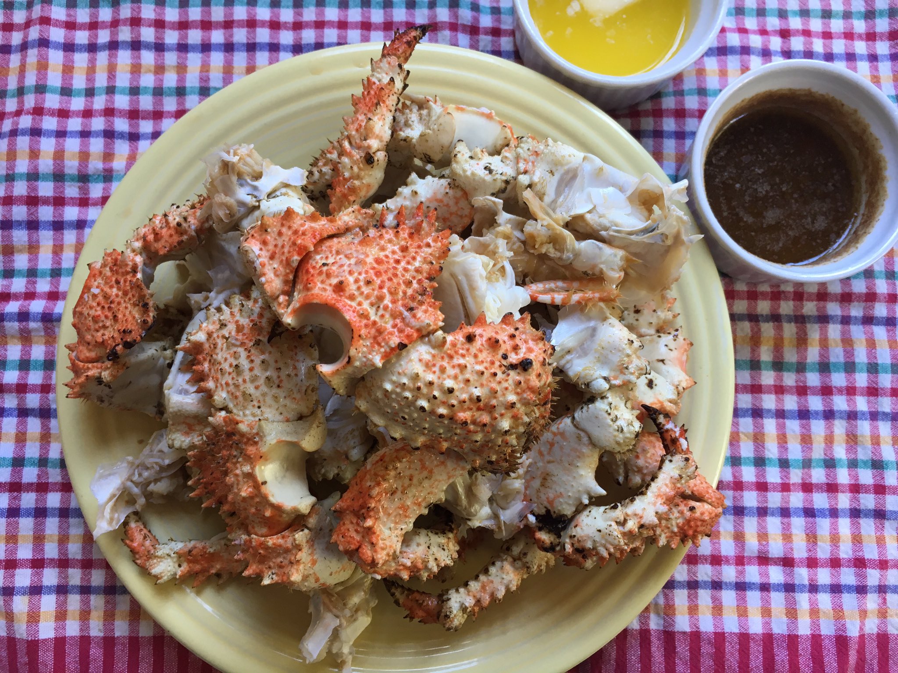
Question: For my lab report, what is the width of the brown dipping sauce in inches? Answer in JSON.
Answer: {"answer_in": 3.0}

Question: how long the crab leg located at (365,130) in real life
In inches, please. Answer in JSON.
Answer: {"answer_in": 2.9}

Question: Which would the camera see as farther away: the crab leg located at (365,130) or the brown dipping sauce? Answer in JSON.
Answer: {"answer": "brown dipping sauce"}

Question: Determine the distance from the crab leg located at (365,130) to the brown dipping sauce located at (787,176). In inches, please. Answer in JSON.
Answer: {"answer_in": 7.6}

